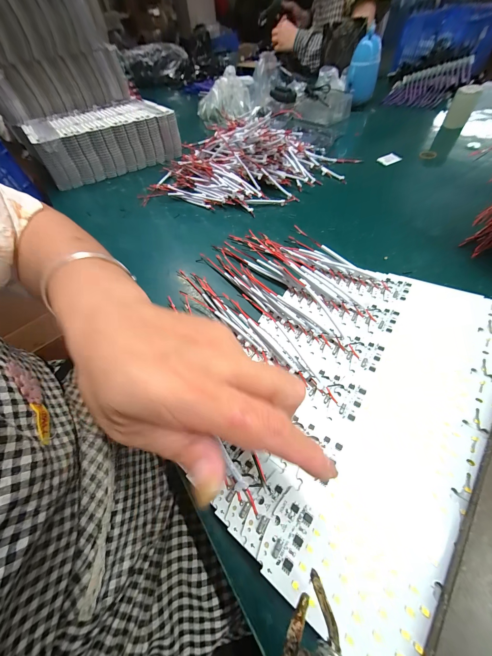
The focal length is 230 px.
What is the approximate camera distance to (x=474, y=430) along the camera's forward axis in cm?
16.1

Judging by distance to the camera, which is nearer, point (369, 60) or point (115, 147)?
point (115, 147)

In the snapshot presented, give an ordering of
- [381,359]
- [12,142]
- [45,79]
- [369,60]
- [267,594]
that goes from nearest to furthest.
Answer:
[267,594] → [381,359] → [45,79] → [369,60] → [12,142]

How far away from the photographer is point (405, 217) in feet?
1.229

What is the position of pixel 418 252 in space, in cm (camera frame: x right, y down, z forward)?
(24.8, -10.8, 32.5)

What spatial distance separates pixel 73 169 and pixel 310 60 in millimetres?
1043

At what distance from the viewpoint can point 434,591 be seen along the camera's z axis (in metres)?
0.118

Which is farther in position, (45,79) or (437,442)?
(45,79)

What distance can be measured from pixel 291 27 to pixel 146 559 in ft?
5.051

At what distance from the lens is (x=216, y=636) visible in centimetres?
21.5

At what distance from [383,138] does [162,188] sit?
529 millimetres

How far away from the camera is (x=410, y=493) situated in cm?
14.3

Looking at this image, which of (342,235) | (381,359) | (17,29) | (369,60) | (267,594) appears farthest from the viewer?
(369,60)

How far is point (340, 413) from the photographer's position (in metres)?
0.181

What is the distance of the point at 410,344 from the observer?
21.0cm

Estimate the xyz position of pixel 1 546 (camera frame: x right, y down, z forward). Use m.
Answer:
(-0.147, 0.131, 0.136)

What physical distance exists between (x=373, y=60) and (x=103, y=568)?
1149 millimetres

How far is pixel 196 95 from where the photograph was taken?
93.9cm

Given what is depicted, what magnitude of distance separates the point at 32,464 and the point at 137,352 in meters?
0.136

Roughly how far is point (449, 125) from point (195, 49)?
1.226 m

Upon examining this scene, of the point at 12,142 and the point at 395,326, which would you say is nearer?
the point at 395,326

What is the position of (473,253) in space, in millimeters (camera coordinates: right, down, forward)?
(309, -101, 306)

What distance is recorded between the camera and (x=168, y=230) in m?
0.409
